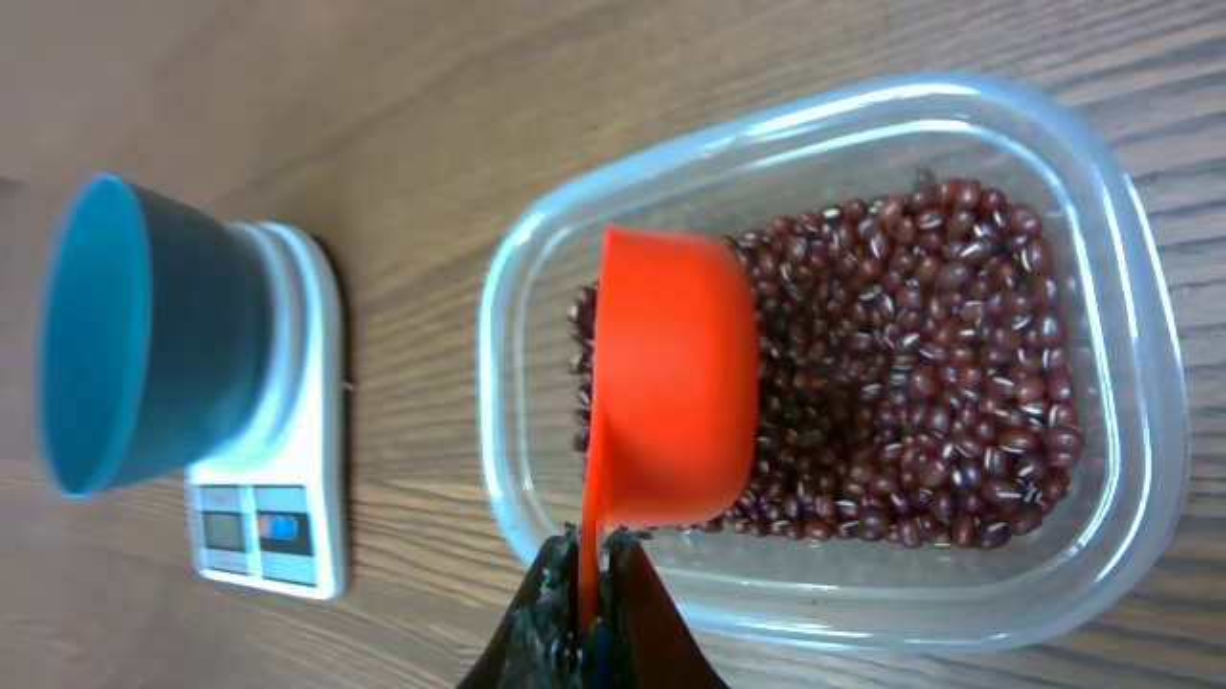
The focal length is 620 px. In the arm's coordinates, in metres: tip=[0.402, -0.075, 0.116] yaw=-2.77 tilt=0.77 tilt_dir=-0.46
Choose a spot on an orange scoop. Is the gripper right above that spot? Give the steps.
Orange scoop: at (675, 385)
Going straight down, the gripper lands at: (790, 499)
Gap right in the image ~ 0.005 m, after correcting for the viewing angle (in raw pixels, the point is left of the landing spot)
Gap up in the image ~ 0.029 m
Image right, in the arm's axes = (cos(yaw), sin(yaw)) = (cos(-2.77), sin(-2.77)) = (-0.932, -0.363)
Image up, in the arm's axes = (-sin(yaw), cos(yaw)) = (0.363, -0.932)
Move = gap right * image right + gap up * image up = 0.005 * (-0.932, -0.363) + 0.029 * (0.363, -0.932) = (0.006, -0.029) m
New position = tip + move = (0.402, -0.075) + (0.006, -0.029) = (0.408, -0.104) m
Distance to move = sqrt(0.006**2 + (-0.029)**2) = 0.030 m
Lined up (within 0.02 m)? 0.030 >= 0.02, so no
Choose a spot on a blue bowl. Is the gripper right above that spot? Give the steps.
Blue bowl: at (156, 326)
Going straight down, the gripper lands at: (790, 499)
Gap right in the image ~ -0.263 m
Gap up in the image ~ 0.061 m
Image right, in the arm's axes = (cos(yaw), sin(yaw)) = (cos(-2.77), sin(-2.77)) = (-0.932, -0.363)
Image up, in the arm's axes = (-sin(yaw), cos(yaw)) = (0.363, -0.932)
Move = gap right * image right + gap up * image up = -0.263 * (-0.932, -0.363) + 0.061 * (0.363, -0.932) = (0.267, 0.039) m
New position = tip + move = (0.402, -0.075) + (0.267, 0.039) = (0.669, -0.036) m
Distance to move = sqrt(0.267**2 + 0.039**2) = 0.270 m
Lined up (within 0.02 m)? 0.270 >= 0.02, so no
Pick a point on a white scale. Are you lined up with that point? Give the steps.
White scale: at (265, 487)
Going straight down, the gripper lands at: (790, 499)
Gap right in the image ~ -0.313 m
Gap up in the image ~ -0.021 m
Image right, in the arm's axes = (cos(yaw), sin(yaw)) = (cos(-2.77), sin(-2.77)) = (-0.932, -0.363)
Image up, in the arm's axes = (-sin(yaw), cos(yaw)) = (0.363, -0.932)
Move = gap right * image right + gap up * image up = -0.313 * (-0.932, -0.363) + (-0.021) * (0.363, -0.932) = (0.284, 0.133) m
New position = tip + move = (0.402, -0.075) + (0.284, 0.133) = (0.686, 0.058) m
Distance to move = sqrt(0.284**2 + 0.133**2) = 0.314 m
Lined up (within 0.02 m)? 0.314 >= 0.02, so no
